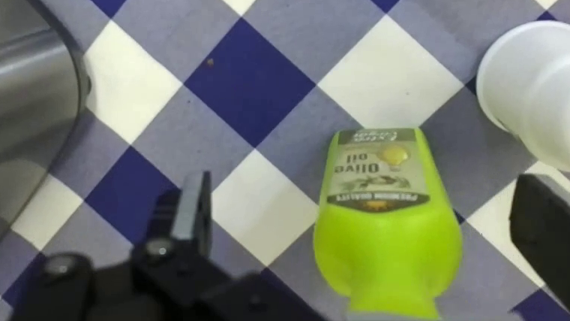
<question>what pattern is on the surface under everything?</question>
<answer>It has a diagonal check pattern in dark blue, white and greyish blue.</answer>
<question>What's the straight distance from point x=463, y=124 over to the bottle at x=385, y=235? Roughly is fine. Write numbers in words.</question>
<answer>ten centimetres</answer>
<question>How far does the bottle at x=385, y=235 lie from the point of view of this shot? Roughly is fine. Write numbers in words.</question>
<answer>fifteen centimetres</answer>
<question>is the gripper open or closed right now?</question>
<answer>It's open, with its fingers spread apart.</answer>
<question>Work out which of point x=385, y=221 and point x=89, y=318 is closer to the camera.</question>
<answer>point x=89, y=318</answer>
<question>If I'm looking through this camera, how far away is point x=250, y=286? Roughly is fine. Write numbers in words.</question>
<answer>ten centimetres</answer>
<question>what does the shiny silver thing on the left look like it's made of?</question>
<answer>Shiny metal</answer>
